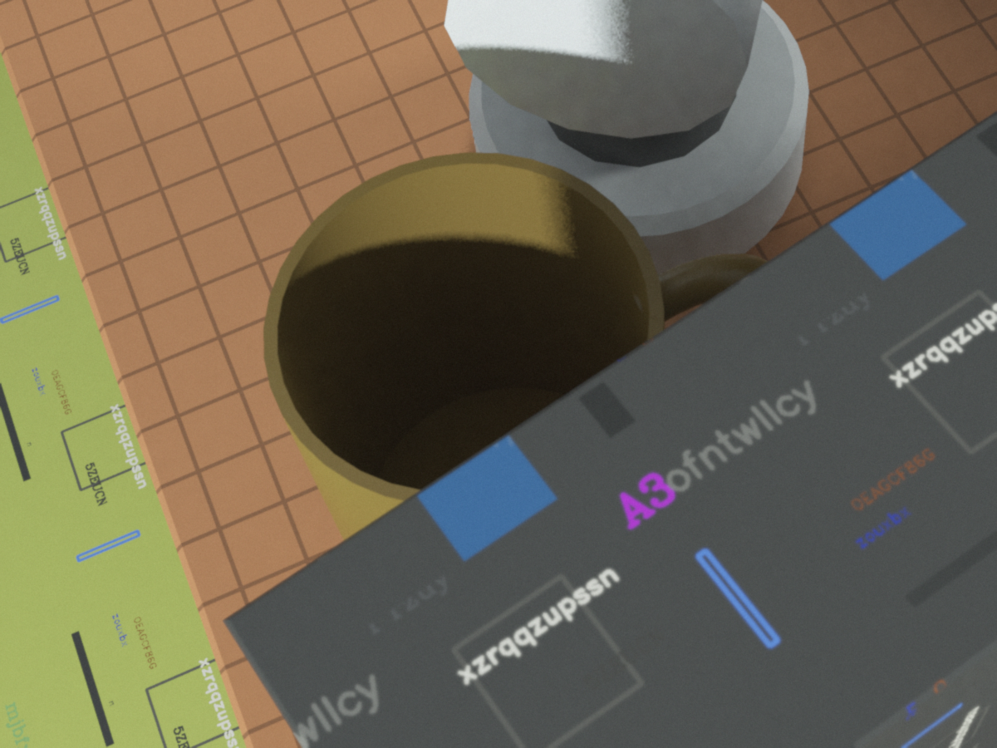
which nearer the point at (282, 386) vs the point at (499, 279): The point at (282, 386)
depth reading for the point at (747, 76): 476 mm
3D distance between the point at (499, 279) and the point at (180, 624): 894 mm
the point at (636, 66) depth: 407 mm
